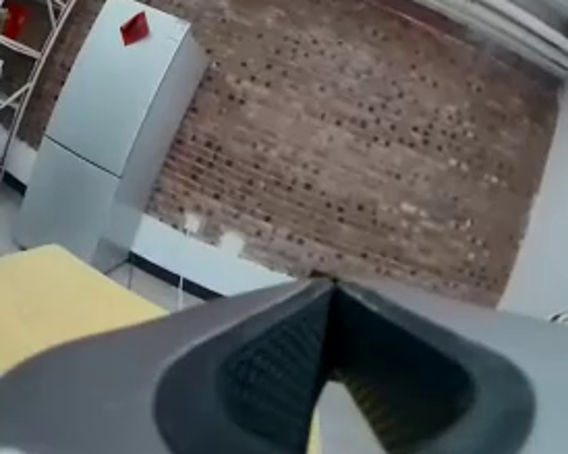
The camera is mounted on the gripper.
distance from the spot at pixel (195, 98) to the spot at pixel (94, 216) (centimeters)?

96.9 cm.

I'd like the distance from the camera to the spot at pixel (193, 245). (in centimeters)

211.3 cm.

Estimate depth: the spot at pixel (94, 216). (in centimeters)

150.9 cm.

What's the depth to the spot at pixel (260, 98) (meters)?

1.907 m.

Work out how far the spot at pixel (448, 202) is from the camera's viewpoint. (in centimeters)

199.3 cm.

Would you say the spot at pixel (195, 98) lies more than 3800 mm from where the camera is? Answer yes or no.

No.

